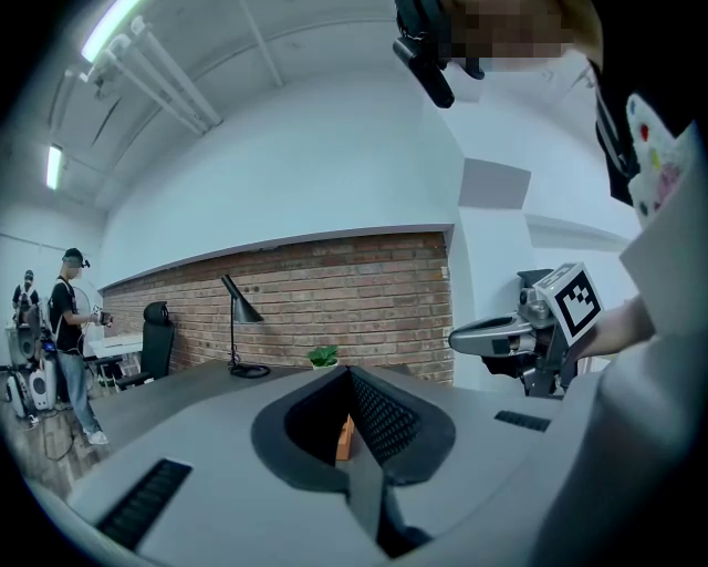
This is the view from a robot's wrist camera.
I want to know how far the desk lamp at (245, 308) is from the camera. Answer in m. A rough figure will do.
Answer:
0.75 m
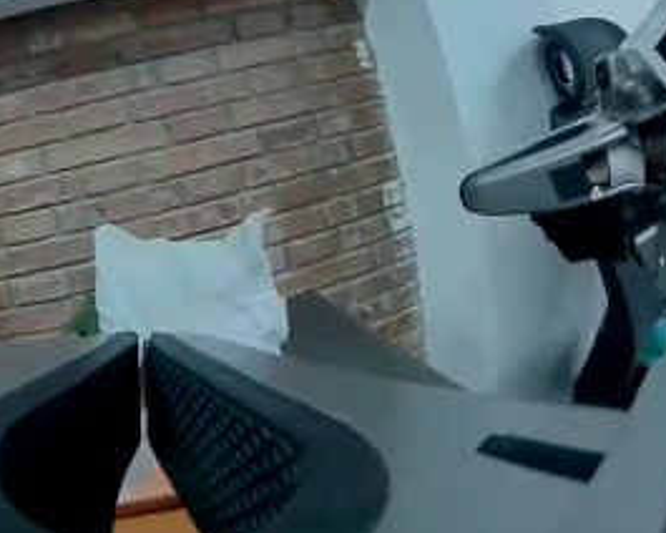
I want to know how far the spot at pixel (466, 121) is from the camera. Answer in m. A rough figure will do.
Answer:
0.71 m
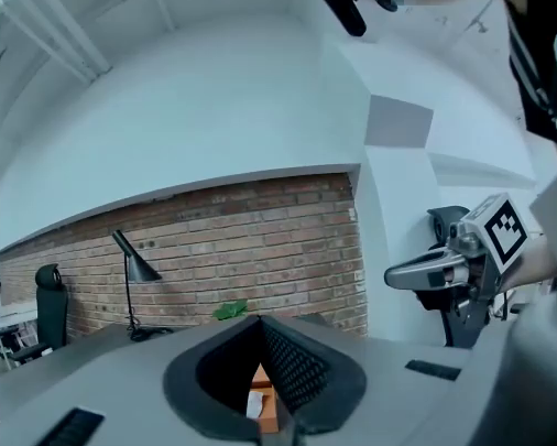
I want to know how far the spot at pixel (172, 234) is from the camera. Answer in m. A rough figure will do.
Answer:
0.75 m
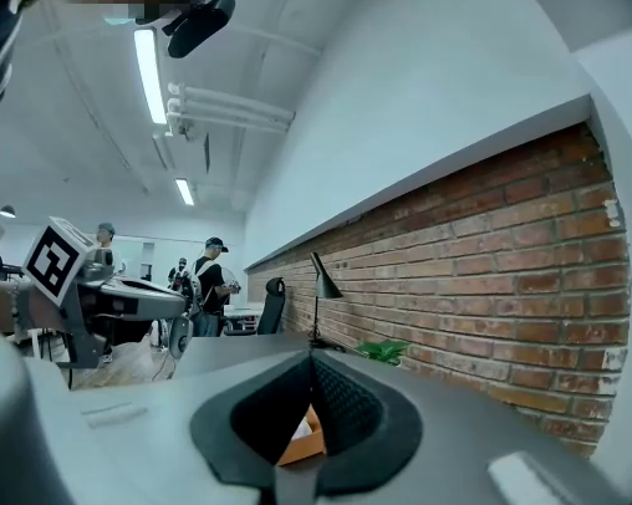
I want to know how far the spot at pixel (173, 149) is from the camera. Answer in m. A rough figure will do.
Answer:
2.07 m
